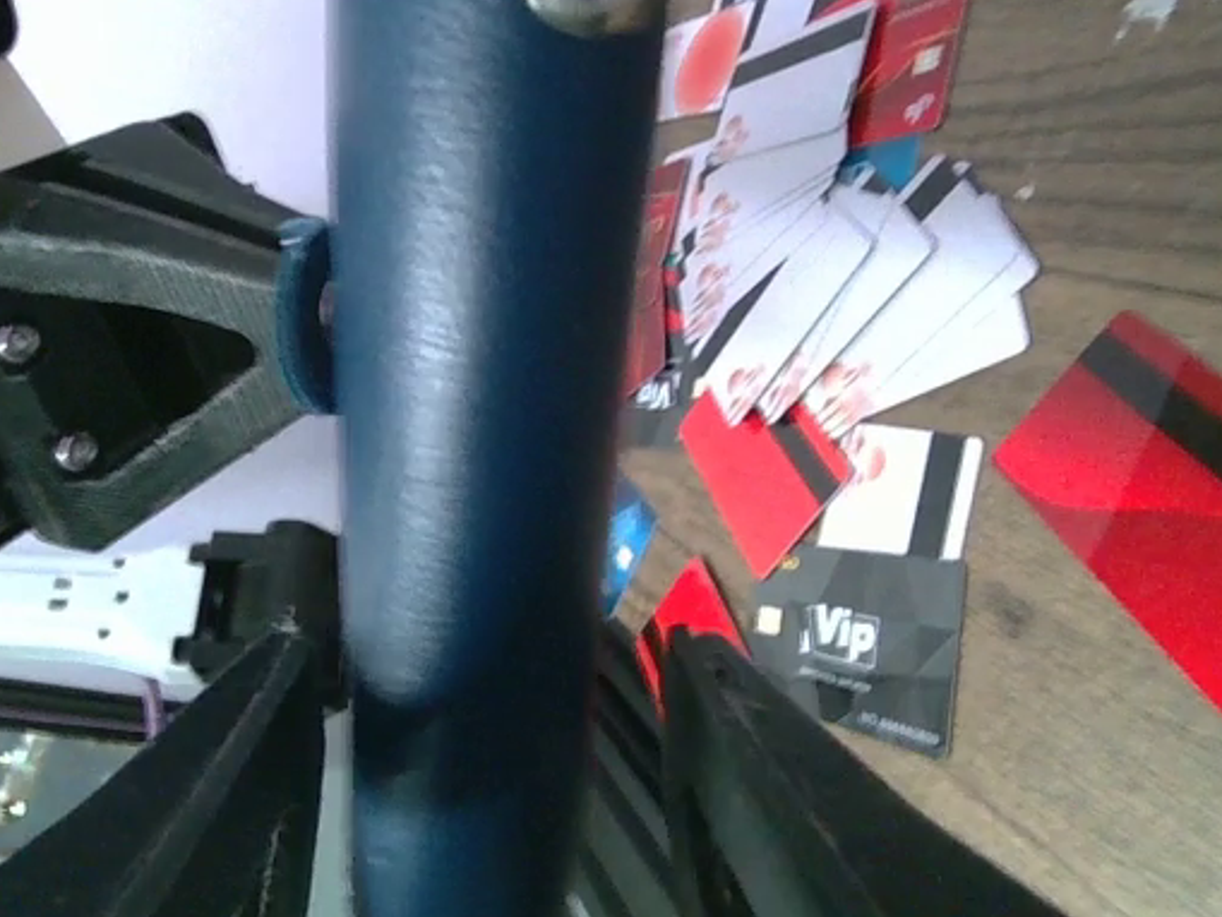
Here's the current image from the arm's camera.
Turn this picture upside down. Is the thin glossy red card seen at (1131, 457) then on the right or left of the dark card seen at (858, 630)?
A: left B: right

A

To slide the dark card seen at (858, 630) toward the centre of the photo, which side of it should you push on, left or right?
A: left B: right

B

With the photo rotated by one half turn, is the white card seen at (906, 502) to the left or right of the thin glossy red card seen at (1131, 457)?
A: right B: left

A

